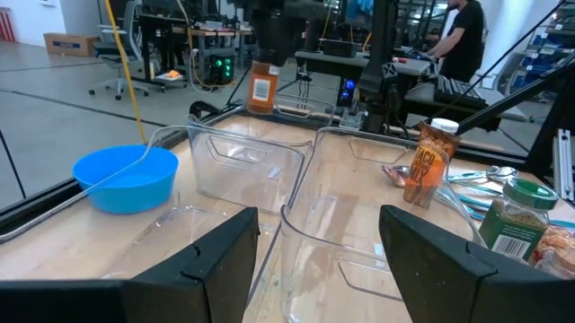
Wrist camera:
In centimeters, how far is the jar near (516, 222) from the fingertips along x, y and z, given camera axes x right, y up, z backward? Positive values mean it lies in that axis's positive direction from the fingertips.
=> (22.6, -4.2, -19.1)
